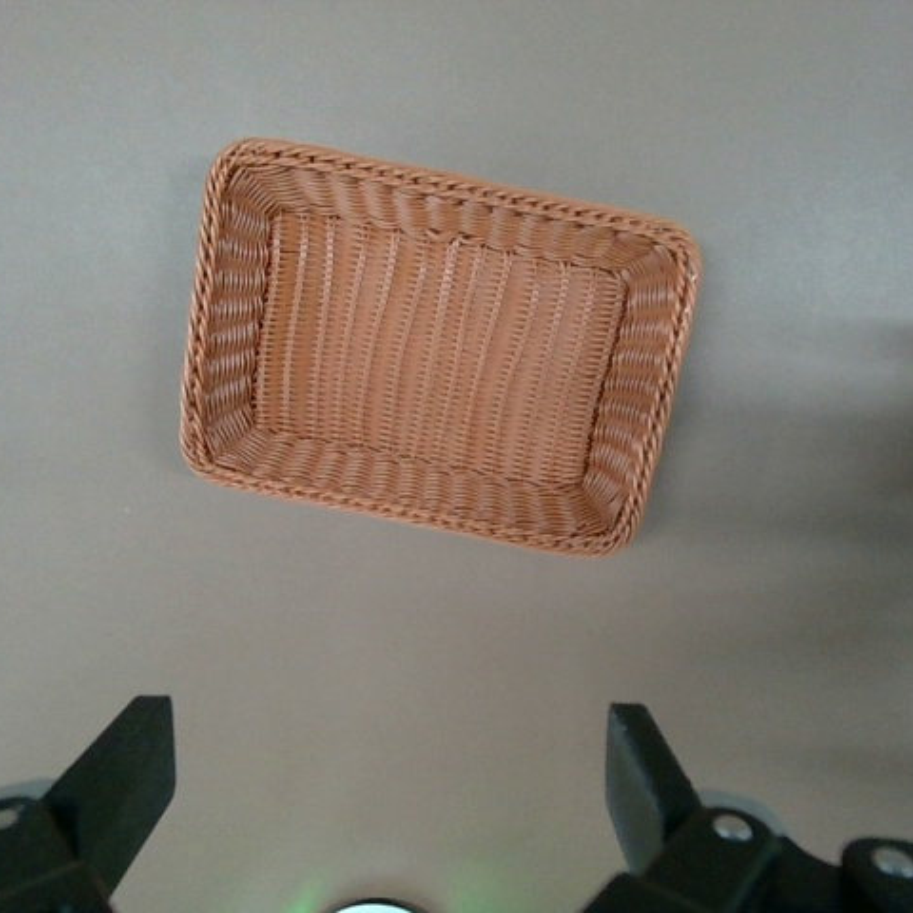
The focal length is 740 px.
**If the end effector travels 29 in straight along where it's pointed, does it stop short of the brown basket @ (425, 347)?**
no

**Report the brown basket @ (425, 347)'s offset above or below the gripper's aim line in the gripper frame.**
up by 4.6 in

